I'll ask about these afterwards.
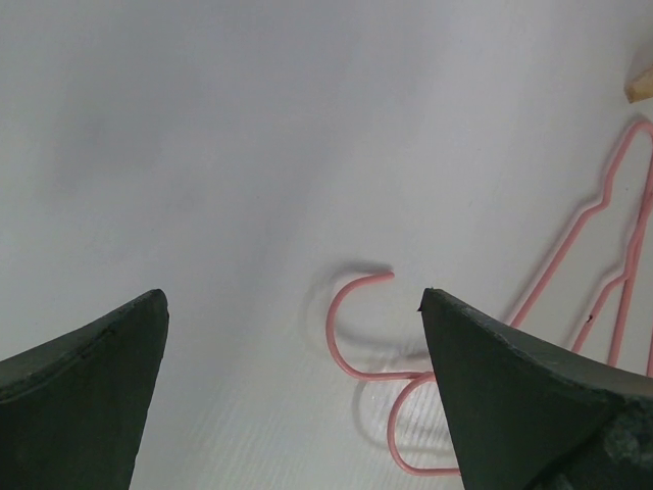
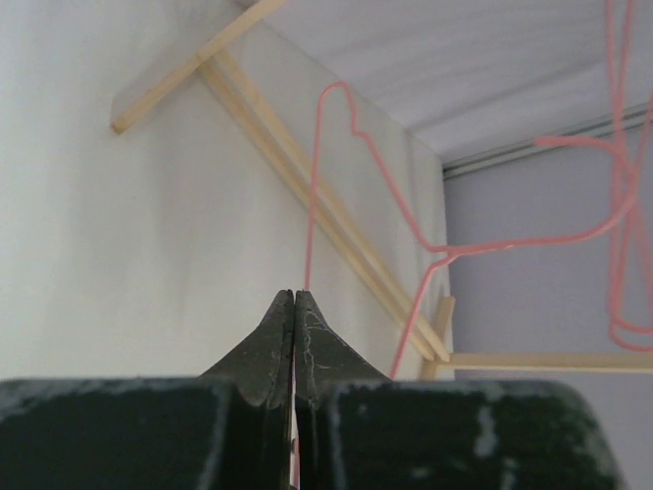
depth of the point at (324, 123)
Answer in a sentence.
The camera is 64.4 centimeters from the point at (324, 123).
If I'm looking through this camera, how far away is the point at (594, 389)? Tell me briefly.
74.1 centimeters.
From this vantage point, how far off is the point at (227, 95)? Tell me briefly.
Looks like 48.9 centimeters.
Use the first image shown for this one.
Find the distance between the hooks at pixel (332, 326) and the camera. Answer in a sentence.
The camera is 22.7 centimeters from the hooks at pixel (332, 326).
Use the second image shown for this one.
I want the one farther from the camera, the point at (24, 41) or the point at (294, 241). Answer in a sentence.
That's the point at (294, 241).
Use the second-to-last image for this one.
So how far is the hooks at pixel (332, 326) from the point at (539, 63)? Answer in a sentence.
I get 20.8 centimeters.
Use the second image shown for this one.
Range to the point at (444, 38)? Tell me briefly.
61.1 centimeters.
